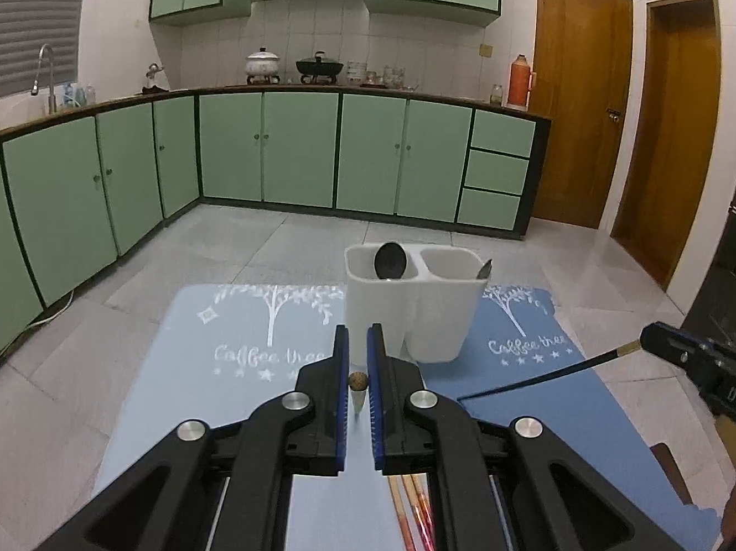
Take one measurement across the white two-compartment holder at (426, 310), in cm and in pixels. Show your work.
Real size ~ 14.0 cm
Edge pixels: (345, 305), (476, 305)
Size in the image = 476 - 345 = 131 px
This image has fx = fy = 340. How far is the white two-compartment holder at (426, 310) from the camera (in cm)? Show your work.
Distance = focal length * real size / size in the image = 340 * 14.0 / 131 = 36.3 cm
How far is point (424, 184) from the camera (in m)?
1.92
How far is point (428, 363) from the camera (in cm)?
38.6
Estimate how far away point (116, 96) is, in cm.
165.7
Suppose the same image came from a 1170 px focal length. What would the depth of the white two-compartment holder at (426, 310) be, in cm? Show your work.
Distance = focal length * real size / size in the image = 1170 * 14.0 / 131 = 125.0 cm
